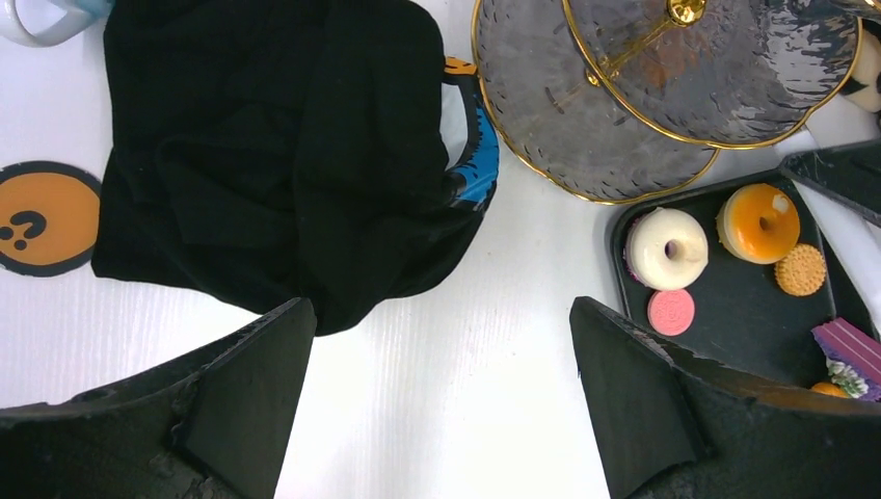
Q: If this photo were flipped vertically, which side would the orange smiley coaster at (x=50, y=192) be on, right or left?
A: Left.
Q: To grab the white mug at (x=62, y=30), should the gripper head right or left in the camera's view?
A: Left.
